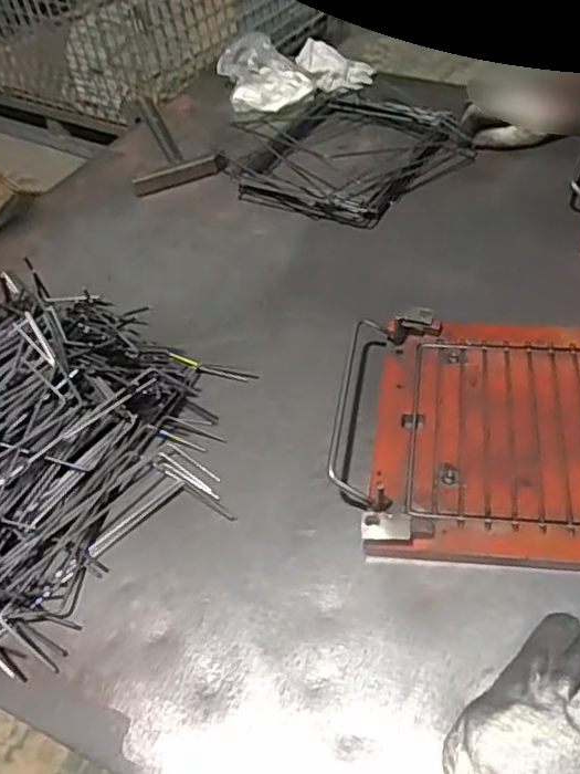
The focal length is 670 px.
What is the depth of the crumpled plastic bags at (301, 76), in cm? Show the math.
Endpoints: (216, 72), (375, 72)
Actual size ≈ 24.0 cm
Size in the image = 375 − 216 = 159 px
Depth = focal length × actual size / size in the image = 670 × 24.0 / 159 = 101.1 cm
